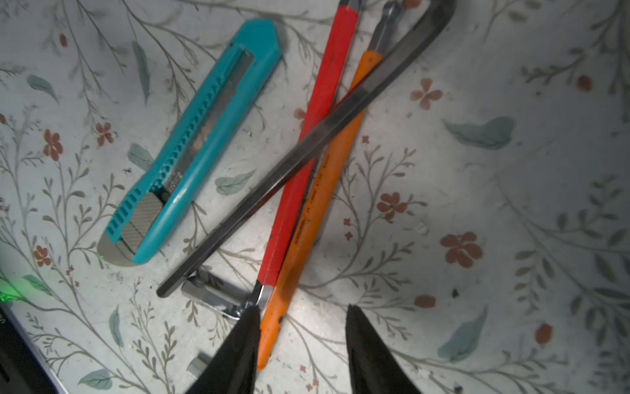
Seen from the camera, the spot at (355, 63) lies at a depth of 10.6cm.
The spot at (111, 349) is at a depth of 15.4cm.
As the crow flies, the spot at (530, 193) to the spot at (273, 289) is 12.4cm.
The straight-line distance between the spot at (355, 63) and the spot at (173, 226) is 12.7cm.
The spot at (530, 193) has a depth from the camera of 9.5cm.
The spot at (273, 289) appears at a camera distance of 11.5cm.
